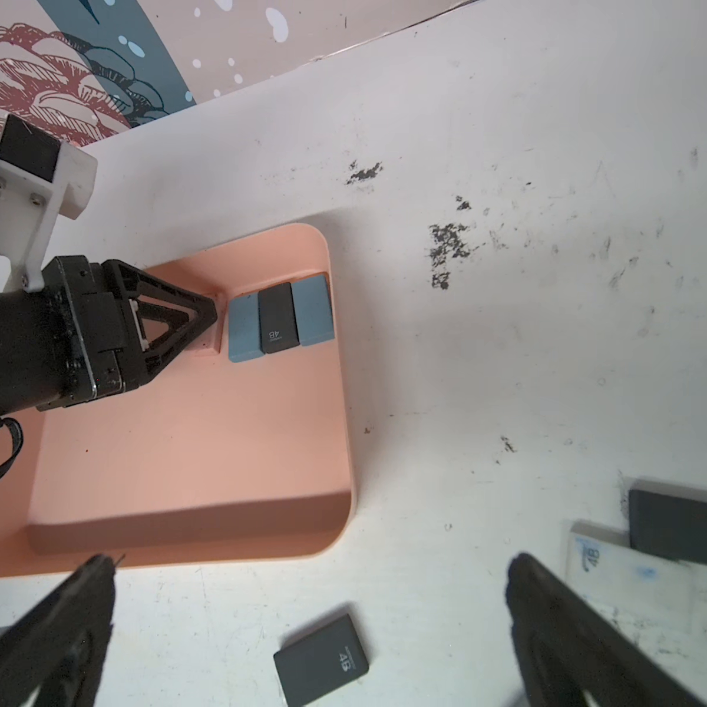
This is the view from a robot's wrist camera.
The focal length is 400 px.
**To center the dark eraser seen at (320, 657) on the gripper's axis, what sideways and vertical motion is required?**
It's 4 mm right and 136 mm down.

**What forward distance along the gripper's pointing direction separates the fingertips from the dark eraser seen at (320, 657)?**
Looks like 55 mm.

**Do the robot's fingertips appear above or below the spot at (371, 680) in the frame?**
The robot's fingertips appear above the spot at (371, 680) in the frame.

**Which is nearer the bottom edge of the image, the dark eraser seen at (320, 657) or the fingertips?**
The dark eraser seen at (320, 657) is closer to the bottom edge than the fingertips.

